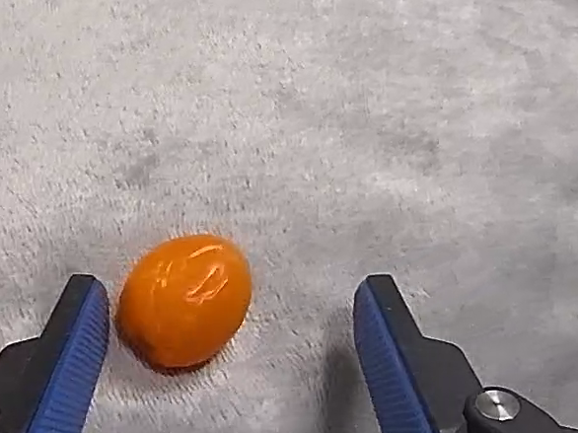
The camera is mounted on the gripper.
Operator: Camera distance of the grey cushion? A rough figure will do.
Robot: Approx. 7 inches
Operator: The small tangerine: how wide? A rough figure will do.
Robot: Approx. 1 inch
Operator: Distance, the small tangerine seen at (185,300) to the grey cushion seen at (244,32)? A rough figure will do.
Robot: Approx. 4 inches
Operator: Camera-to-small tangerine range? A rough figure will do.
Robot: Approx. 4 inches
